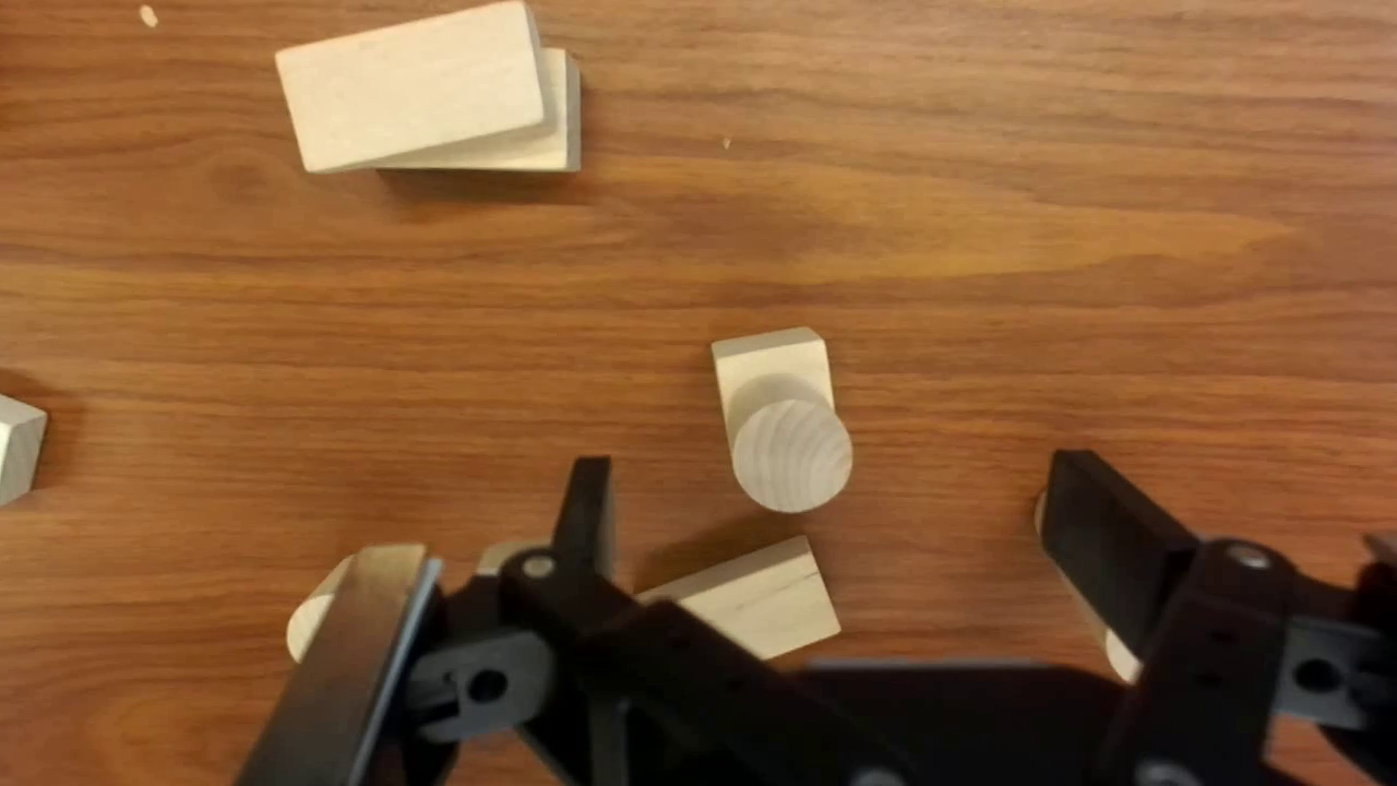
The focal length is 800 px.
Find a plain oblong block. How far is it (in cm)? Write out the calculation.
Position in the image: (429, 83)
Endpoints: (290, 113), (541, 60)
Size in pixels = sqrt((541 - 290)^2 + (113 - 60)^2) = 257 px
Actual size: about 6.4 cm
Distance = focal length * actual size / size in pixels = 800 * 6.4 / 257 = 19.9 cm
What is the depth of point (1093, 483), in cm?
14.3
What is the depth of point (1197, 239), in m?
0.24
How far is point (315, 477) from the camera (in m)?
0.26
